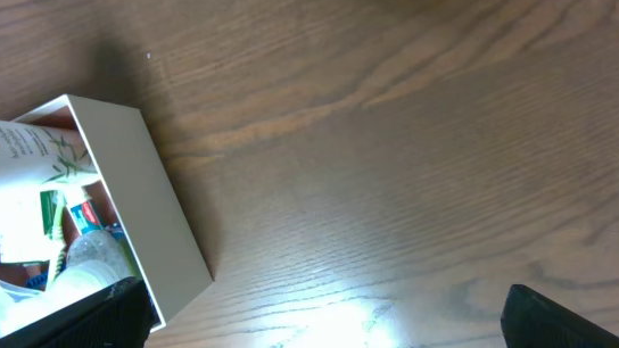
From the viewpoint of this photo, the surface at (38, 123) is 30.1 cm away.
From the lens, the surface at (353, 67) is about 33.9 cm away.
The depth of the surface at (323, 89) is 34.4 cm.
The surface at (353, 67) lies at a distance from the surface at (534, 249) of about 23.2 cm.
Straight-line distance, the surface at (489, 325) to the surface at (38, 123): 42.6 cm.
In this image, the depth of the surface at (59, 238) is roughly 36.4 cm.
